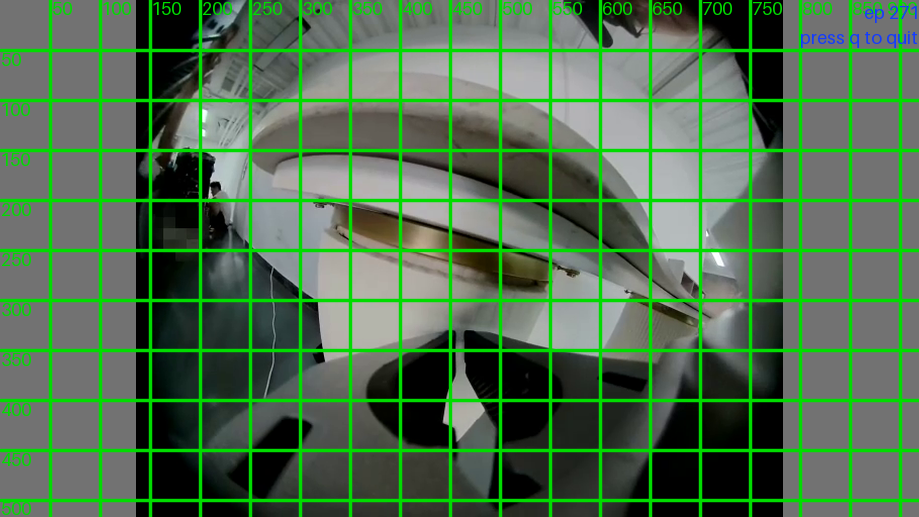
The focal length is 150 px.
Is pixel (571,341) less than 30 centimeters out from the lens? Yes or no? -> No
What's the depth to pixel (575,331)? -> 58.5 centimeters
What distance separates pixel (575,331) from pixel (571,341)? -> 5.8 centimeters
